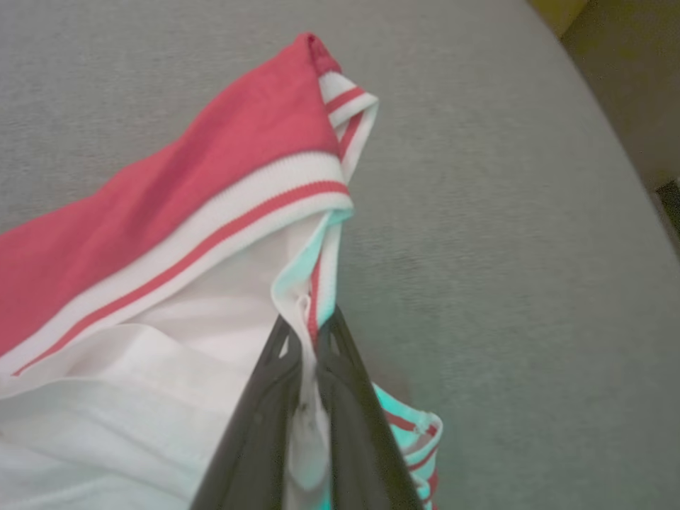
Prompt: How far into the scene is the garment at pixel (133, 234), counting from the camera?
Response: 12.9 centimetres

Prompt: how far away is pixel (518, 377) from the camera in this shot
Response: 17.3 centimetres

Prompt: Along the viewing direction, how far away is pixel (18, 210)?
Response: 16.0 centimetres

Prompt: How far away does pixel (448, 128) sit from the point where this was shot?
Response: 23.0 centimetres

Prompt: Pixel (510, 341) — depth?
Response: 18.0 centimetres

Prompt: So how far away from us is pixel (457, 350) in this picture?
Response: 17.4 centimetres

Prompt: What's the range from the camera to pixel (440, 406)?
Response: 16.2 centimetres

